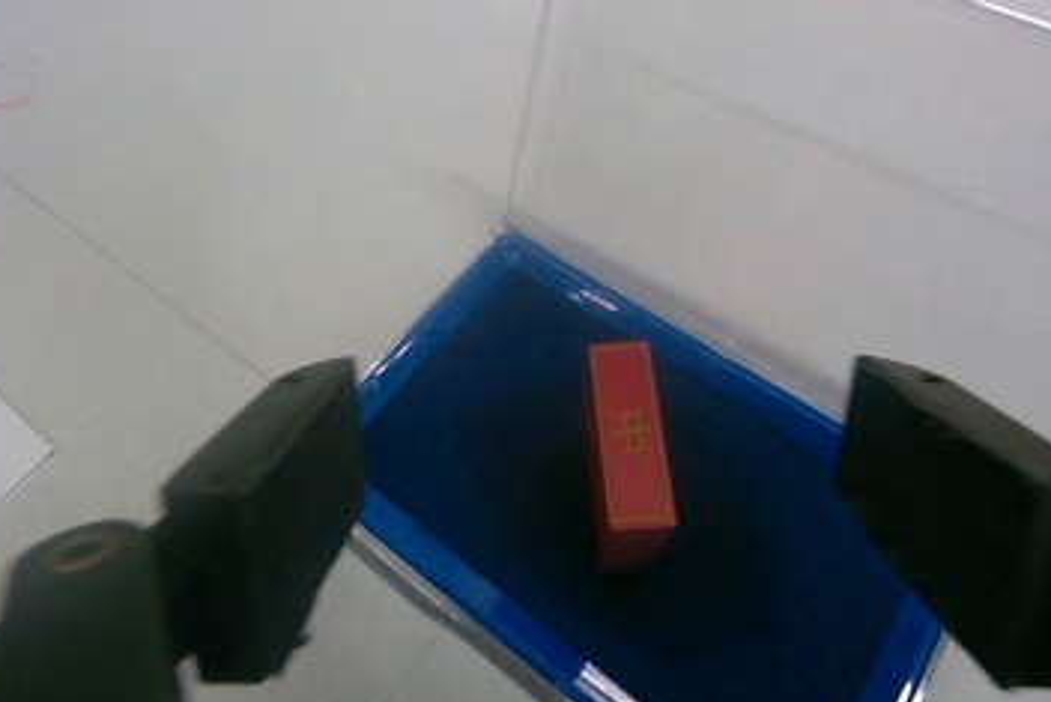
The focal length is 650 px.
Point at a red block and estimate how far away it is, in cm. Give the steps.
Pixel: (634, 491)
Edges: (593, 459), (665, 452)
Size in the image = √((665 - 593)² + (459 - 452)²) = 72 px
True size ≈ 1.2 cm
Distance from the camera = focal length × true size / size in the image = 650 × 1.2 / 72 = 10.8 cm
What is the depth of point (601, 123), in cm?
21.9
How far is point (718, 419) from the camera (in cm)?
15.2
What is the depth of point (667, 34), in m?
0.24
